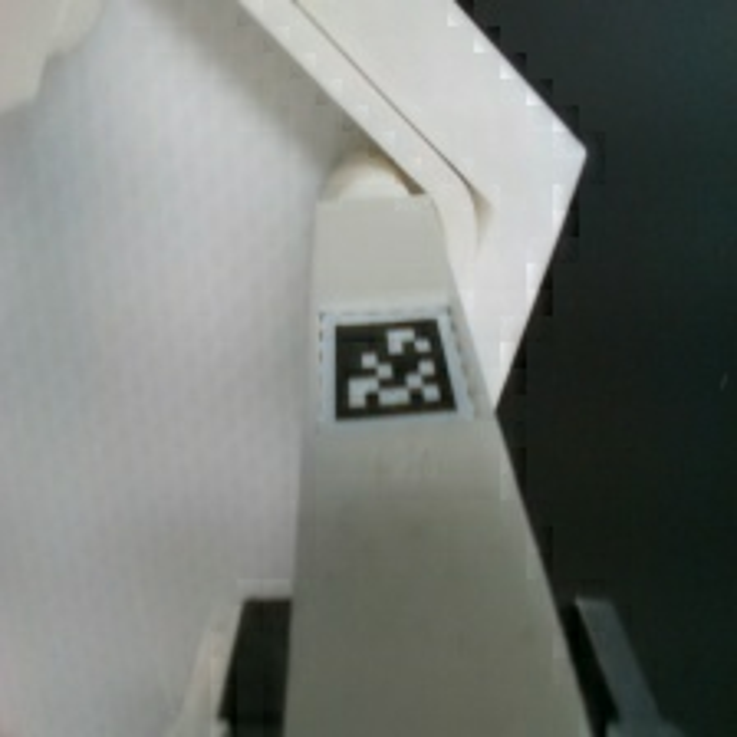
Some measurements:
the depth at the surface at column 110, row 432 in cm? Digits only.
Answer: 17.6
Let me know the depth of the surface at column 284, row 274. Report lengths in cm. Digits only.
Answer: 17.2
Tell me the distance between the surface at column 435, row 146 and the surface at column 258, row 547. Report lengths in cm. Digits only.
Answer: 10.4
